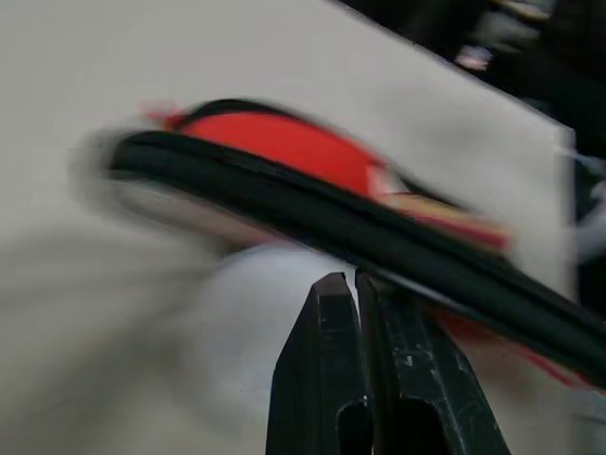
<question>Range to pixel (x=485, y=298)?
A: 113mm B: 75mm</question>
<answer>B: 75mm</answer>
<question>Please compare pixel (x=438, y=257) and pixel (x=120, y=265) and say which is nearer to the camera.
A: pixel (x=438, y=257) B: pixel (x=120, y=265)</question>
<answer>A: pixel (x=438, y=257)</answer>
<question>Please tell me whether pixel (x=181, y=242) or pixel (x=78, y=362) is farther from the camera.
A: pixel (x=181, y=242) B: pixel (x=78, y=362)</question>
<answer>A: pixel (x=181, y=242)</answer>
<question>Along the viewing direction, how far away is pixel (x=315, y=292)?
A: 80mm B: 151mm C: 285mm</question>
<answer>A: 80mm</answer>
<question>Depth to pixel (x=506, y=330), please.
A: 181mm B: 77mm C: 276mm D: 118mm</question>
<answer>B: 77mm</answer>
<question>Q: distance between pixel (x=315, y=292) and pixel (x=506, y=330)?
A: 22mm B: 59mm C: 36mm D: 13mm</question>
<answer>C: 36mm</answer>
